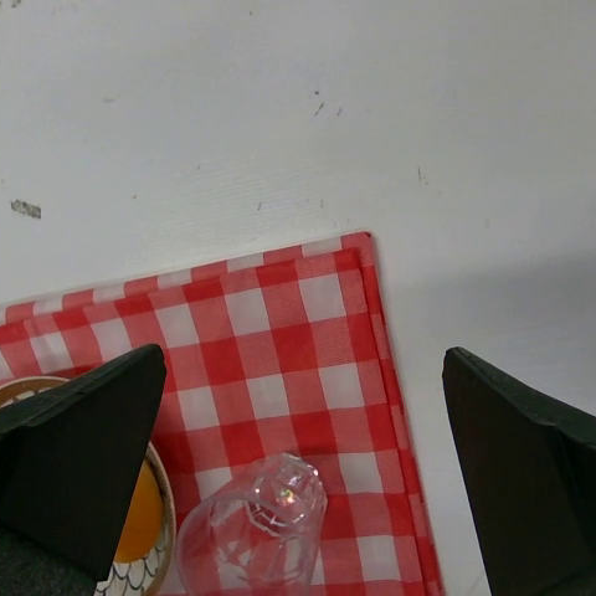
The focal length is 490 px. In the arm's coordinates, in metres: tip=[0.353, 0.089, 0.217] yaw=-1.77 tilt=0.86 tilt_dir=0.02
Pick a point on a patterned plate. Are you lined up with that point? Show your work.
Patterned plate: at (139, 577)
Where the gripper would land if lowered vertically: (383, 313)
Gap right in the image ≈ -0.183 m
Gap up in the image ≈ -0.208 m
Image right, in the arm's axes = (cos(yaw), sin(yaw)) = (cos(-1.77), sin(-1.77)) = (-0.198, -0.980)
Image up, in the arm's axes = (-sin(yaw), cos(yaw)) = (0.980, -0.198)
Move = gap right × image right + gap up × image up = -0.183 × (-0.198, -0.980) + (-0.208) × (0.980, -0.198) = (-0.168, 0.221) m
New position = tip + move = (0.353, 0.089) + (-0.168, 0.221) = (0.185, 0.310) m
Distance to move = √((-0.168)² + 0.221²) = 0.278 m
Lined up (within 0.02 m)? 0.278 ≥ 0.02, so no
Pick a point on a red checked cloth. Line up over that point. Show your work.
Red checked cloth: at (275, 342)
Where the gripper would land if lowered vertically: (383, 313)
Gap right in the image ≈ -0.077 m
Gap up in the image ≈ -0.023 m
Image right, in the arm's axes = (cos(yaw), sin(yaw)) = (cos(-1.77), sin(-1.77)) = (-0.198, -0.980)
Image up, in the arm's axes = (-sin(yaw), cos(yaw)) = (0.980, -0.198)
Move = gap right × image right + gap up × image up = -0.077 × (-0.198, -0.980) + (-0.023) × (0.980, -0.198) = (-0.007, 0.080) m
New position = tip + move = (0.353, 0.089) + (-0.007, 0.080) = (0.346, 0.169) m
Distance to move = √((-0.007)² + 0.080²) = 0.080 m
Already lined up (within 0.02 m)? 0.080 ≥ 0.02, so no
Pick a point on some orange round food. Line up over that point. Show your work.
Orange round food: at (144, 514)
Where the gripper would land if lowered vertically: (383, 313)
Gap right in the image ≈ -0.163 m
Gap up in the image ≈ -0.146 m
Image right, in the arm's axes = (cos(yaw), sin(yaw)) = (cos(-1.77), sin(-1.77)) = (-0.198, -0.980)
Image up, in the arm's axes = (-sin(yaw), cos(yaw)) = (0.980, -0.198)
Move = gap right × image right + gap up × image up = -0.163 × (-0.198, -0.980) + (-0.146) × (0.980, -0.198) = (-0.111, 0.189) m
New position = tip + move = (0.353, 0.089) + (-0.111, 0.189) = (0.242, 0.278) m
Distance to move = √((-0.111)² + 0.189²) = 0.219 m
Already lined up (within 0.02 m)? 0.219 ≥ 0.02, so no
